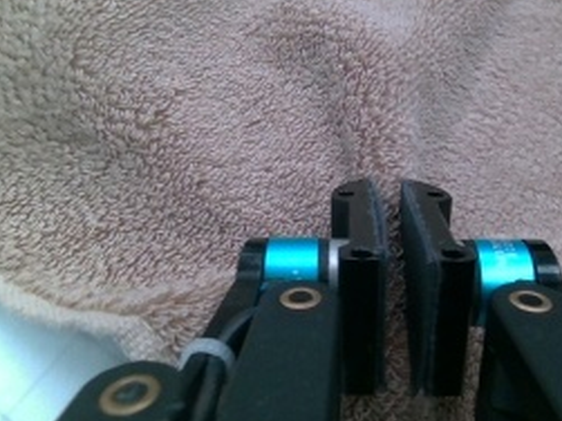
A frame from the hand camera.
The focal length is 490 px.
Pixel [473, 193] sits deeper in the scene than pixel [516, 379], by 5.4 cm.
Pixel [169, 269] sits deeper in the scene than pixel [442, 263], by 2.6 cm.
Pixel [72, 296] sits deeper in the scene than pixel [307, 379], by 3.8 cm.
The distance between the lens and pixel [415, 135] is 12.0 cm.
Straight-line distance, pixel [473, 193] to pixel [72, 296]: 8.9 cm.
